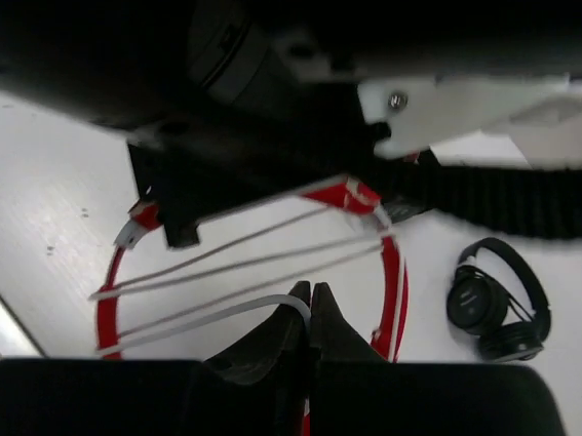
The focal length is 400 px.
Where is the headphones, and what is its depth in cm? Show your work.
Location: (478, 302)
Opposite edges: (459, 258), (539, 351)
Apparent span = √((539 - 459)² + (351 - 258)²) = 123 px
Real span ≈ 13.9 cm
Distance = focal length · real span / apparent span = 400 · 13.9 / 123 = 45.2 cm
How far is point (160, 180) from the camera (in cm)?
13.7
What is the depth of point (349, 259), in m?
0.455
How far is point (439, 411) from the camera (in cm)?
3.1
